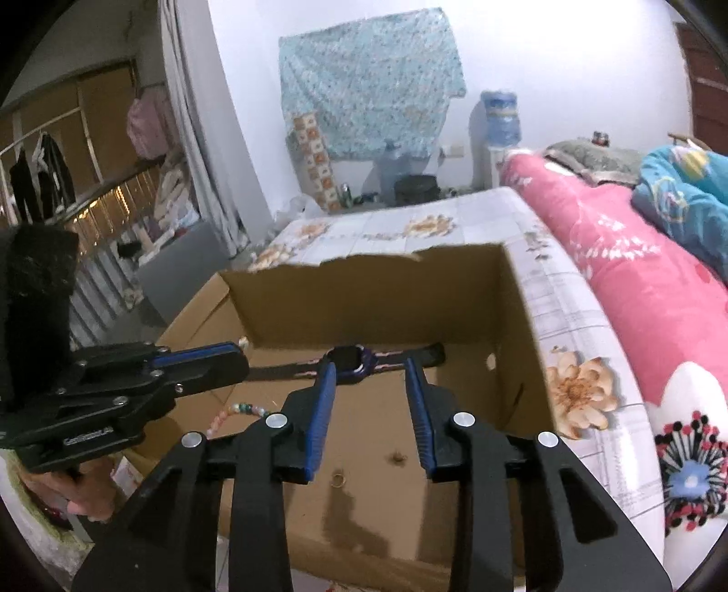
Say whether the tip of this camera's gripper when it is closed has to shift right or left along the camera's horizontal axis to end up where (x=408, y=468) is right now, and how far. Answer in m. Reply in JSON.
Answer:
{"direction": "right", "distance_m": 0.026}

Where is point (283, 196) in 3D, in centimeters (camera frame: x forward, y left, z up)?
(181.0, 63.0, 72.1)

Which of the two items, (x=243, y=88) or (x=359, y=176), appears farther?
(x=359, y=176)

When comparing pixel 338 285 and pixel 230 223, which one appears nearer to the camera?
pixel 338 285

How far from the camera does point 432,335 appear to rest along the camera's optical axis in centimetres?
26.6

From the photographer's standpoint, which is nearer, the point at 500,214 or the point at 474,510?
the point at 474,510

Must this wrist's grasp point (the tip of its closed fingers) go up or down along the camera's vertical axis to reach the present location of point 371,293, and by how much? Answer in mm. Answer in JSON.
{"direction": "up", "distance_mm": 41}

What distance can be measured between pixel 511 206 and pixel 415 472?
18.79 inches

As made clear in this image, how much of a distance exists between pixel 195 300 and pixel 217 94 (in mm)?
1700

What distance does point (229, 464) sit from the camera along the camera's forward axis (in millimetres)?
58

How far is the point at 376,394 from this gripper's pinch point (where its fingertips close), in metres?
0.13

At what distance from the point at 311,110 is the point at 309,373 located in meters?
2.03

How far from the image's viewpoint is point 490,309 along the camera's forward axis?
229 millimetres

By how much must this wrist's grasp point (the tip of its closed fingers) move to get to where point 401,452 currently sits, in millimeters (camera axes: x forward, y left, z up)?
(68, -21, -85)

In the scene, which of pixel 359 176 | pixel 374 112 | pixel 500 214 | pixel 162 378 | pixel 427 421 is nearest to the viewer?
pixel 427 421

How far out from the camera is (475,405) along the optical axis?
21.3cm

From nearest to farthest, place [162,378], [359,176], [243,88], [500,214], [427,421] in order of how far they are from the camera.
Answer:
[427,421] < [162,378] < [500,214] < [243,88] < [359,176]

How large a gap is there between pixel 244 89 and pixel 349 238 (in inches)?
62.97

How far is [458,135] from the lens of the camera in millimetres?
1634

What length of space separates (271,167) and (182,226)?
714mm

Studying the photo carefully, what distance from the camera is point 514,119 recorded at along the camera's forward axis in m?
1.31

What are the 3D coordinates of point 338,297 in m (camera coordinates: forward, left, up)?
(0.259, 0.032, 0.001)

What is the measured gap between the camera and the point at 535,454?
5.8 centimetres

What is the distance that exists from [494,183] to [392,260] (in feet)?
5.72

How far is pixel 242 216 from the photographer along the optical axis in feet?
5.64

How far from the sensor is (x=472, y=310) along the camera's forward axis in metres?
0.24

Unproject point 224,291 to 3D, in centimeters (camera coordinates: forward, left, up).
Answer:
(28.1, 16.4, 0.8)
